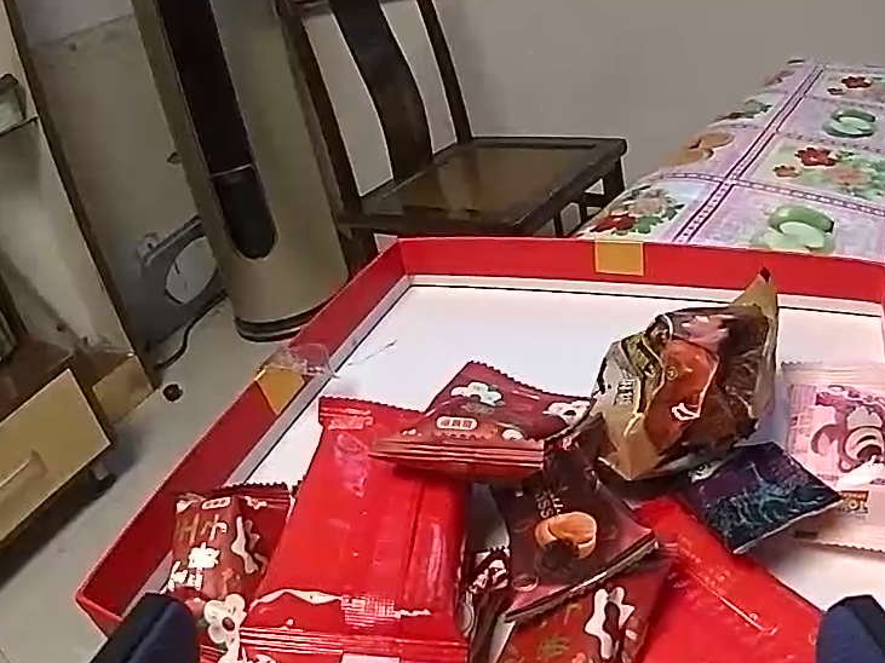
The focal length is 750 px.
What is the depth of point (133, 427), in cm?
178.0
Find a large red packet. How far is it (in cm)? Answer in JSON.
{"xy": [369, 564], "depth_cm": 20.4}
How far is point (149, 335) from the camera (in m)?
1.975
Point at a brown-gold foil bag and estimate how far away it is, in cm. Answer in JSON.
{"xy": [690, 395], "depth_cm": 22.3}
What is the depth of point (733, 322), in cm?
23.6
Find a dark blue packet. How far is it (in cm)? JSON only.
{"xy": [763, 497], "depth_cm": 22.1}
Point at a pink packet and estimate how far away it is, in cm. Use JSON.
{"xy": [854, 431], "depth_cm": 23.1}
